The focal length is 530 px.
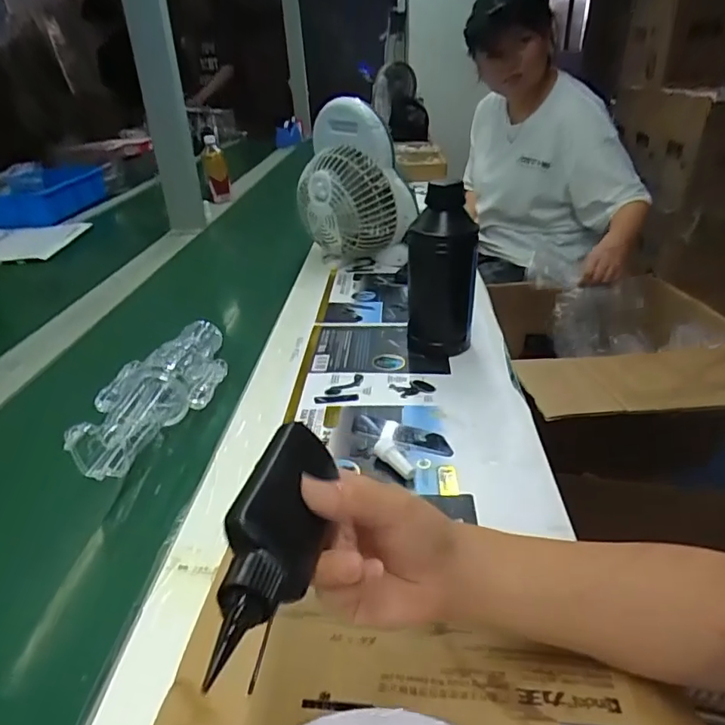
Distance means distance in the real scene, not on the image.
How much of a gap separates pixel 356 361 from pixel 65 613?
44.2 centimetres

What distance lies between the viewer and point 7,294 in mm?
1211

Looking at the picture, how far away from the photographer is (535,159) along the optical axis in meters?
1.244

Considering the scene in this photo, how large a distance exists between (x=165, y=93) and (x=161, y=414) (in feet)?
2.974

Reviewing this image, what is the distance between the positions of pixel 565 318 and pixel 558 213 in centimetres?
38.0

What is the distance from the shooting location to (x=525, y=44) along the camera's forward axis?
3.335ft

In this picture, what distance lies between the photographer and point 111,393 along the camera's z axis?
1.963 ft

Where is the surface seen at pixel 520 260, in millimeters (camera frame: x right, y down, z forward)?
(435, -281, 1448)

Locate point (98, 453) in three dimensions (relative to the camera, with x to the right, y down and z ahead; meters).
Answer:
(-0.255, 0.088, 0.510)

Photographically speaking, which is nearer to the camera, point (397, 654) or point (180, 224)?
point (397, 654)

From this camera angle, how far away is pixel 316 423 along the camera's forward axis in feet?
1.936

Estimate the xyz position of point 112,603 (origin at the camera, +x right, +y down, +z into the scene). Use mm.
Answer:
(-286, 276, 602)

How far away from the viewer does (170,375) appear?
1.948ft

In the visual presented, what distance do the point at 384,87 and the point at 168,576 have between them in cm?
269.5

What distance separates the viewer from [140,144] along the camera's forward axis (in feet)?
6.878

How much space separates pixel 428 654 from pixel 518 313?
103.8cm

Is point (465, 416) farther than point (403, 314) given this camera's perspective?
No

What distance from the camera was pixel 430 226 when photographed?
2.075 feet

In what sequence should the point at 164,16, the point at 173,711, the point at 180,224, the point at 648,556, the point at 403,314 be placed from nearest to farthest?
1. the point at 173,711
2. the point at 648,556
3. the point at 403,314
4. the point at 164,16
5. the point at 180,224

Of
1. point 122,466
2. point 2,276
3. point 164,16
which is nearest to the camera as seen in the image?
point 122,466

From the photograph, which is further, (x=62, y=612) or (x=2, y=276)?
(x=2, y=276)

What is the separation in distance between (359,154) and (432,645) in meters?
0.808

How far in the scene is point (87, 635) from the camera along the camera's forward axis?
0.586m
